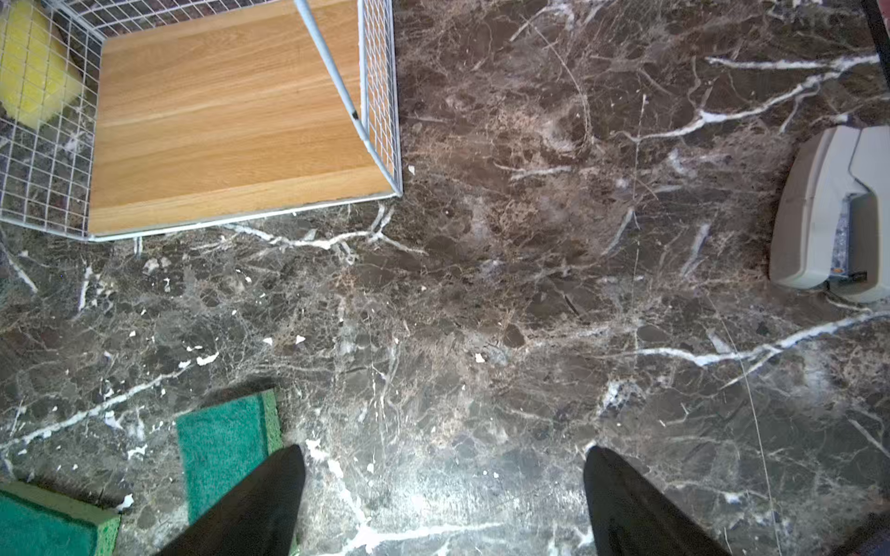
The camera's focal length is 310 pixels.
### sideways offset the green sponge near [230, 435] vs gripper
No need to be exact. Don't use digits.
left by one hundred sixty-three millimetres

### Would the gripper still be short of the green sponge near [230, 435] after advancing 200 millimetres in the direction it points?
no

